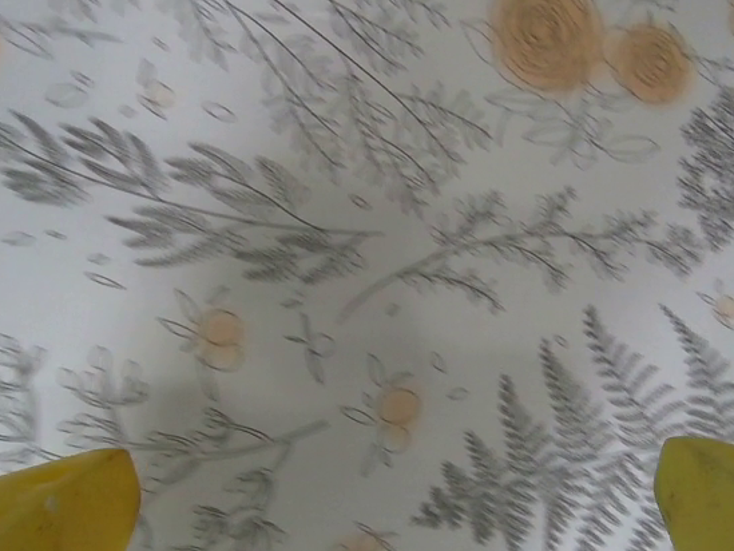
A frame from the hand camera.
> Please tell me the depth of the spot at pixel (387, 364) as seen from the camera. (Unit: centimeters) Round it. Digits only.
16
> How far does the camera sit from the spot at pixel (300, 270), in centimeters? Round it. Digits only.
15
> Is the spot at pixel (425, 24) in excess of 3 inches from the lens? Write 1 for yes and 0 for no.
1
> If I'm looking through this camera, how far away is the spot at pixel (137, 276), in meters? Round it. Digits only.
0.15
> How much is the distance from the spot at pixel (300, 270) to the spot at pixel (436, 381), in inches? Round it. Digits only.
2
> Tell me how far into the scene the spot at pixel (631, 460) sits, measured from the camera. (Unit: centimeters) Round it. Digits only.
18
